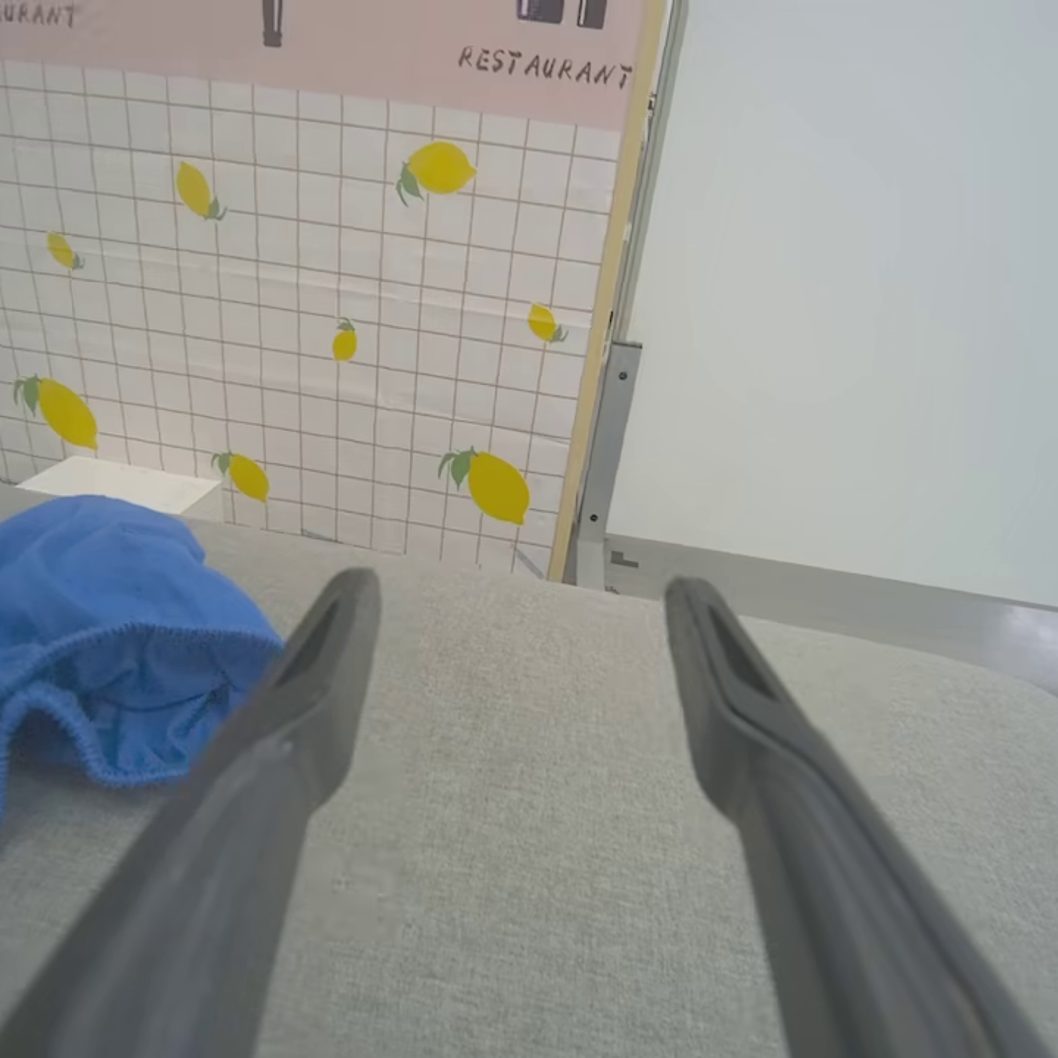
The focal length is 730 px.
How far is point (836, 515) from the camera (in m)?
1.052
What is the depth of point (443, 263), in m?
0.808
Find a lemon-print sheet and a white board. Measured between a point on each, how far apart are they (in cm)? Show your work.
Lemon-print sheet: pixel (231, 281), depth ≈ 85.2 cm
White board: pixel (1033, 299), depth ≈ 89.5 cm
Offset in the image plane ≈ 98.4 cm
Depth offset = 89.5 − 85.2 = 4.3 cm
Distance = √(offset in the image plane² + depth offset²) = √(98.4² + 4.3²) = 98.5 cm
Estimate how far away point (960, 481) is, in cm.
100.5
